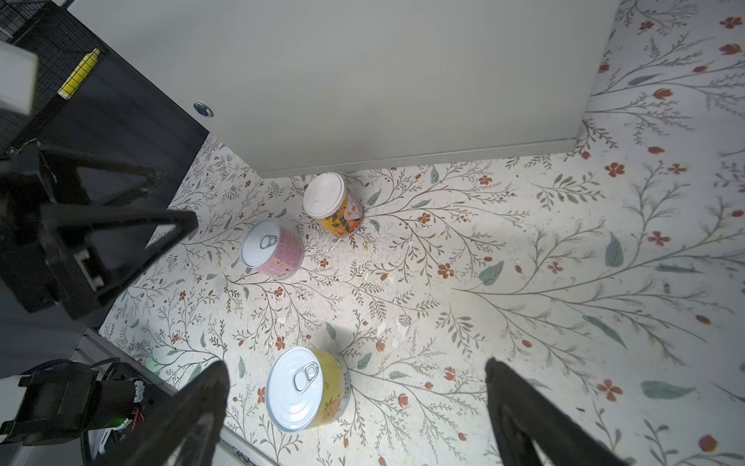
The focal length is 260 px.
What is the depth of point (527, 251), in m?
0.29
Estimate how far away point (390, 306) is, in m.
0.33
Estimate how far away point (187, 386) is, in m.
0.08
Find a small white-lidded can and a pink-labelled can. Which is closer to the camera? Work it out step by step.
Small white-lidded can: at (309, 384), depth ≈ 27.2 cm
Pink-labelled can: at (272, 251), depth ≈ 37.6 cm
Comparison: 27.2 < 37.6
Answer: small white-lidded can
